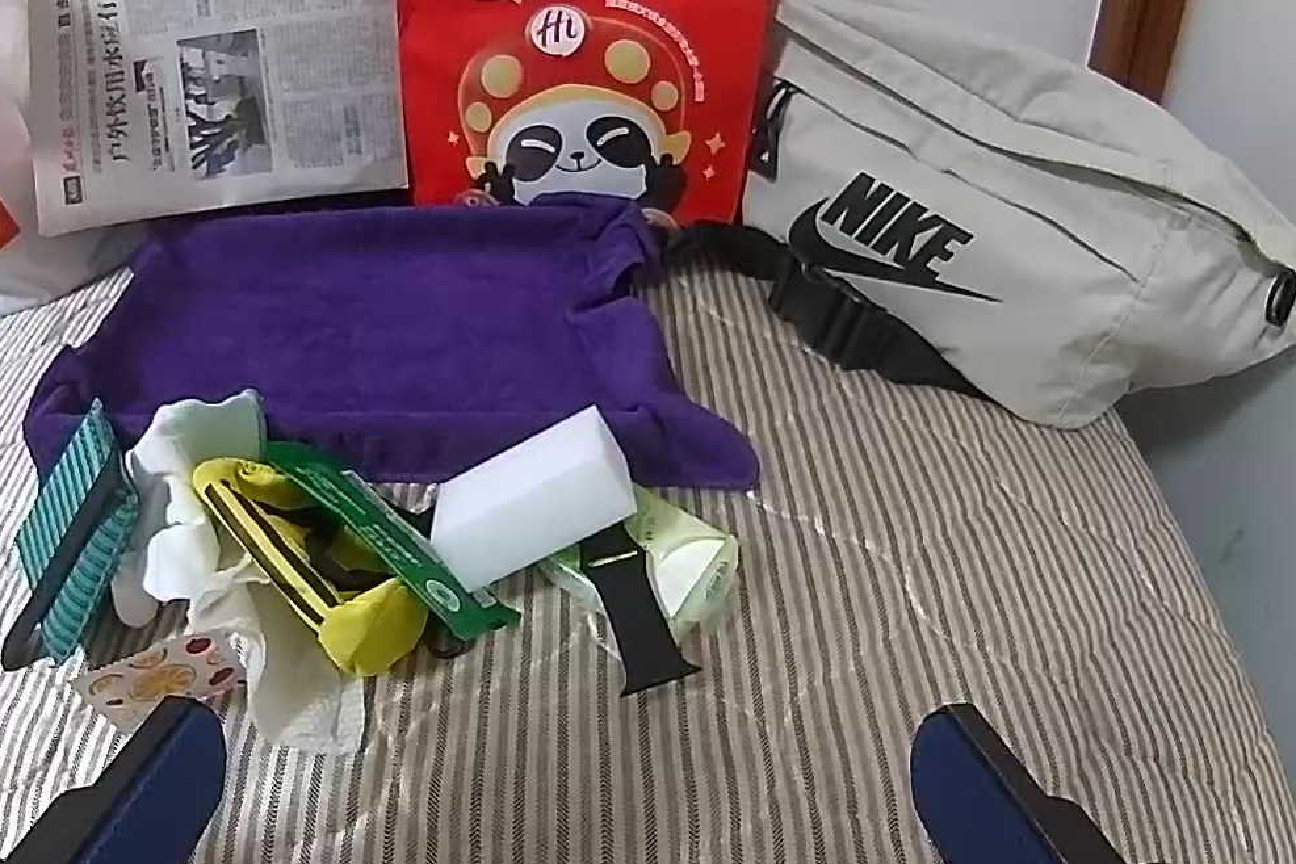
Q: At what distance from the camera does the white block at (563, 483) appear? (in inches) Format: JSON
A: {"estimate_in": 12.4}
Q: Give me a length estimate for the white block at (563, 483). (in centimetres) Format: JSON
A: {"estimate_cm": 8.5}
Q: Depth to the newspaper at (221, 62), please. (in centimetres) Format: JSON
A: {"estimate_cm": 45.0}
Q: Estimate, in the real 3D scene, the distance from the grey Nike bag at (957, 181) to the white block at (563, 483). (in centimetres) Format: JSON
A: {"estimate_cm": 29.6}
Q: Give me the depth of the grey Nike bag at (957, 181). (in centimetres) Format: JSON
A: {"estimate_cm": 40.4}
